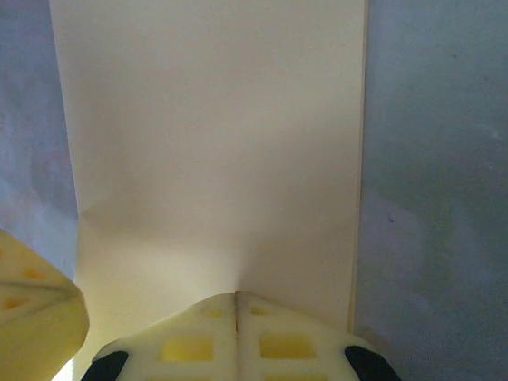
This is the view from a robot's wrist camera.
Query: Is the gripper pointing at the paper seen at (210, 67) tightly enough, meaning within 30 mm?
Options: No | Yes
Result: No
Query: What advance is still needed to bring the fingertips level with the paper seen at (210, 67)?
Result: 14 mm.
